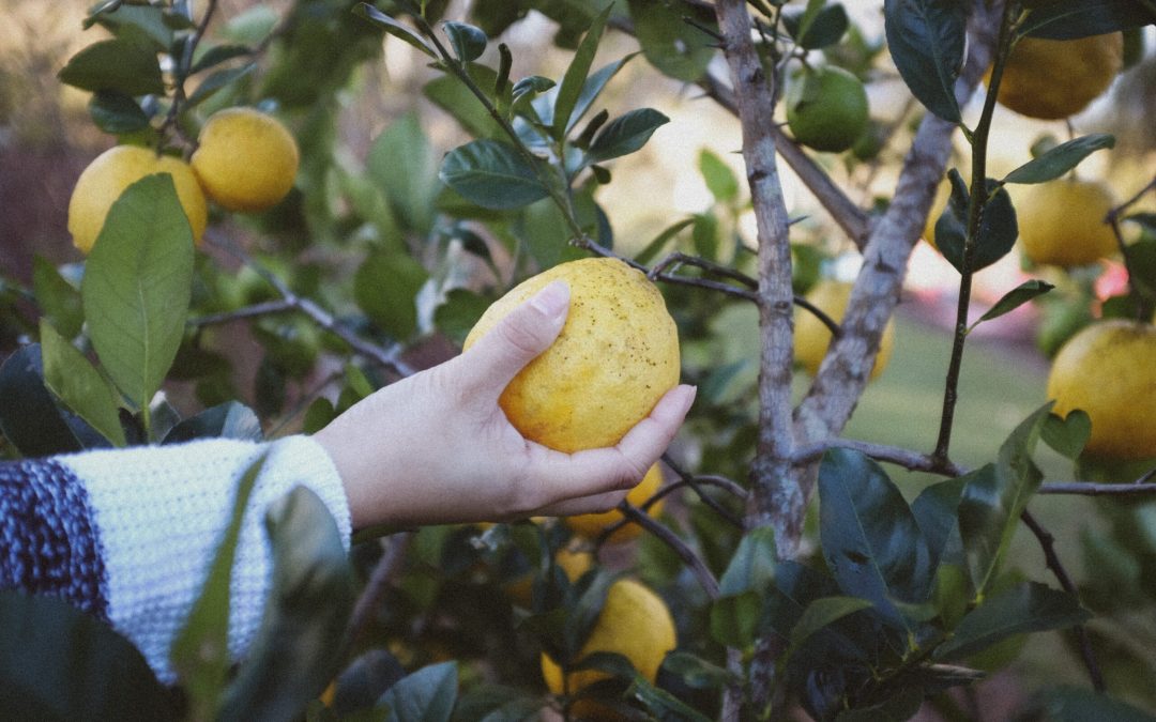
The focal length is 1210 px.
Q: How far do you reckon the glossy leaf near (139, 287) is from pixel (25, 393) in inches?
A: 2.7 in
Q: Which is nearer to the camera, would you say: the ripe lemon near (592, 357) or the green leaf near (212, 616)?
A: The green leaf
Q: Camera distance of the glossy leaf near (139, 287) in inches?
A: 20.5 in
Q: distance from camera to pixel (613, 610) in inches?
A: 28.2 in
Q: depth of pixel (487, 156)
I need it in inches.
A: 22.7 in
Q: In this picture, how far from the camera is pixel (25, 393) in inches?
A: 20.6 in
Q: I want to know how far pixel (423, 461) is from the camera. I need it in inches.
A: 20.2 in
Q: Straight-line distance, the green leaf near (212, 616) to pixel (487, 156) in inches?
A: 11.6 in
